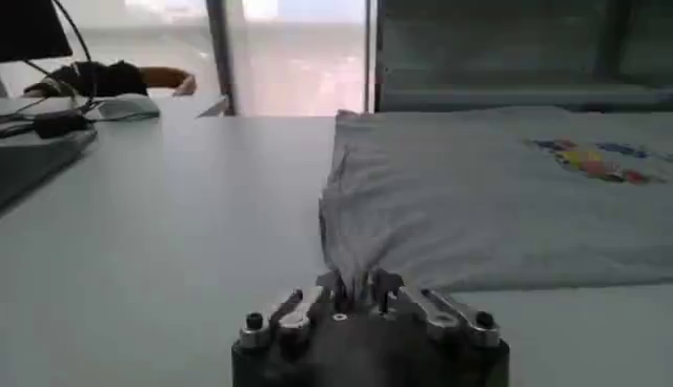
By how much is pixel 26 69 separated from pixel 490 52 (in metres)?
2.245

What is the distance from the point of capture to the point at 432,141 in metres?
0.488

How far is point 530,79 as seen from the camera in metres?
1.259

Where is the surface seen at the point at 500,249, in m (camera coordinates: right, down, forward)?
(0.123, 0.041, 0.256)

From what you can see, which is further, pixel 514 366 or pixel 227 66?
pixel 227 66

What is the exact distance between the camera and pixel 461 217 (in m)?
0.302

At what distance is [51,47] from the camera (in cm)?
75.7

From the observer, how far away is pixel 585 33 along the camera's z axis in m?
1.355

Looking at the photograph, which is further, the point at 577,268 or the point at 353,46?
the point at 353,46

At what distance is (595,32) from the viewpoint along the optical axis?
135.4cm

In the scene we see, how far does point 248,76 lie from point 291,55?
0.246 meters

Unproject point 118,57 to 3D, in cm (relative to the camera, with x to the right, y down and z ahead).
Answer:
(-109.1, -69.1, 173.3)

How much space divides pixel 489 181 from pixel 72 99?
93.4cm

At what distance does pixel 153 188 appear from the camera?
0.372 m

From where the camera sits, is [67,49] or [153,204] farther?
[67,49]

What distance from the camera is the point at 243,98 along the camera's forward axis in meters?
1.782

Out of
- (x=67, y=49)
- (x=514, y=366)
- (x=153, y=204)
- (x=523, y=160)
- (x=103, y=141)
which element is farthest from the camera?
(x=67, y=49)

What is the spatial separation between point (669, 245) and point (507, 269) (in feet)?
0.444

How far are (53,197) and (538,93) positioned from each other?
123.8cm

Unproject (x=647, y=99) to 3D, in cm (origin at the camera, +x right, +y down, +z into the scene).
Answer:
(98.7, -30.0, 108.9)

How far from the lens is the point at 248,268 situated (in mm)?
251

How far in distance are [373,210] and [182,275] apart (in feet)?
0.541

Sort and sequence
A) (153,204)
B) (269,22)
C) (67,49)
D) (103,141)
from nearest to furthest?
(153,204)
(103,141)
(67,49)
(269,22)
